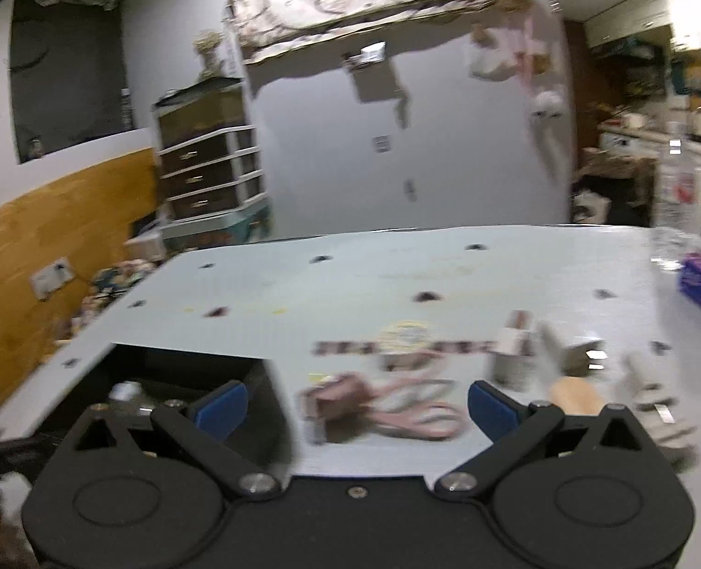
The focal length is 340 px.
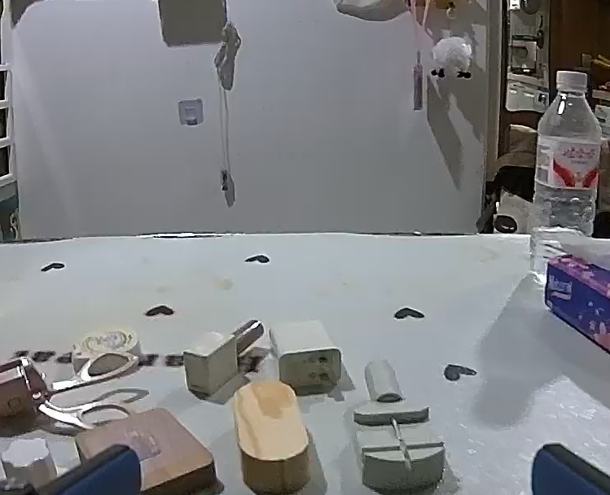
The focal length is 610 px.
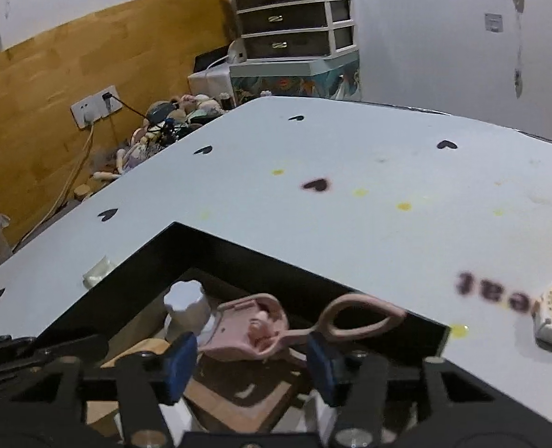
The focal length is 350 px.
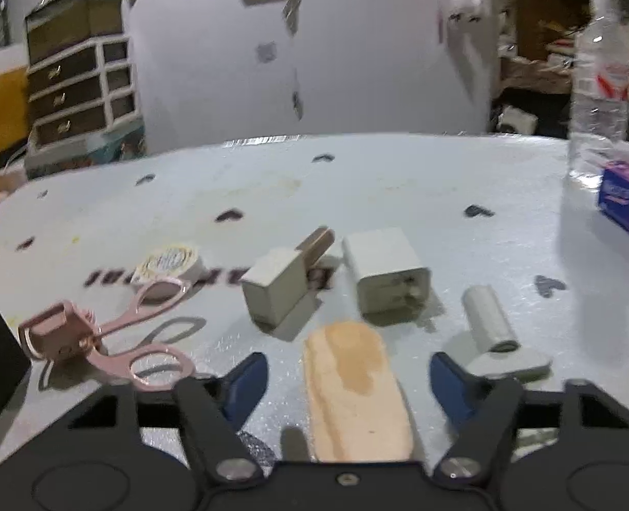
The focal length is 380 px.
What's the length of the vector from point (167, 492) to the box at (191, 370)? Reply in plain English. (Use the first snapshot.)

Around 242 mm.

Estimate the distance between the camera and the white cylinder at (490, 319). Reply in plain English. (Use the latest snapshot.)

Looks like 172 mm.

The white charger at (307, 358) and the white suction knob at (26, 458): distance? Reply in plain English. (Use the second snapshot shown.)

That's roughly 202 mm.

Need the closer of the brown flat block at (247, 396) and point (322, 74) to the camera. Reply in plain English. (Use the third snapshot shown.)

That would be the brown flat block at (247, 396).

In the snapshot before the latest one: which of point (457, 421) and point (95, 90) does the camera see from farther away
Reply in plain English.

Point (95, 90) is the farther one.

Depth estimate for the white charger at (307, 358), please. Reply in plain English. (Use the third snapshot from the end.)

411 mm from the camera.

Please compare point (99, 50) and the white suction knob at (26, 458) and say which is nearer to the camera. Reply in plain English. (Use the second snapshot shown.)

Looks like the white suction knob at (26, 458).

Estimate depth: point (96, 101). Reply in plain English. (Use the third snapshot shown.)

The depth is 951 mm.

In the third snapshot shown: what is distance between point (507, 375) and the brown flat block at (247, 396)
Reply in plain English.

approx 164 mm

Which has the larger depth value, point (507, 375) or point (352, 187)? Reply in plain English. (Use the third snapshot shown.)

I'd go with point (352, 187).

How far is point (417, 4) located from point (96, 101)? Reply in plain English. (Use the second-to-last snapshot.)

Just about 1033 mm.

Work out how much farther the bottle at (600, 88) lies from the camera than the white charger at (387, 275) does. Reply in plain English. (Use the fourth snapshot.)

78 mm more distance.

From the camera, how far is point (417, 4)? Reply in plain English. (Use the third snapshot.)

Maybe 852 mm.

